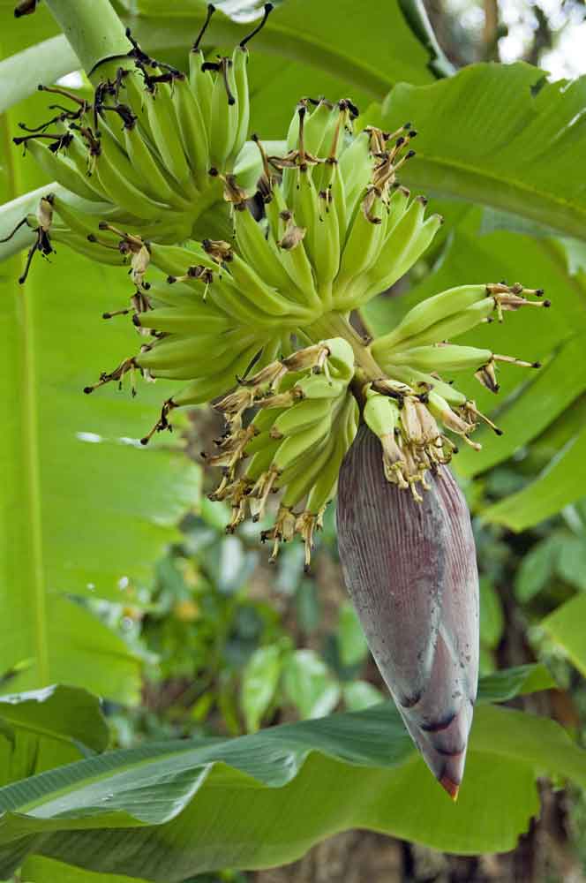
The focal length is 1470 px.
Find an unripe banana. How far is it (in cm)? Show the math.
Pixel: (431, 313)
Edge pixels: (372, 346), (484, 285)
Apparent span = √((484 - 372)² + (346 - 285)²) = 128 px
Real span ≈ 9.3 cm
Distance from the camera = focal length × real span / apparent span = 1470 × 9.3 / 128 = 106.8 cm
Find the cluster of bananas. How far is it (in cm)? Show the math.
Pixel: (269, 277)
Edge pixels: (101, 83), (437, 471)
Apparent span = √((437 - 101)² + (471 - 83)²) = 513 px
Real span ≈ 37.3 cm
Distance from the camera = focal length × real span / apparent span = 1470 × 37.3 / 513 = 106.9 cm
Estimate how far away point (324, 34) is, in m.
1.509
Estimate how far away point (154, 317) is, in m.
1.047
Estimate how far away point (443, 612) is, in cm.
94.9
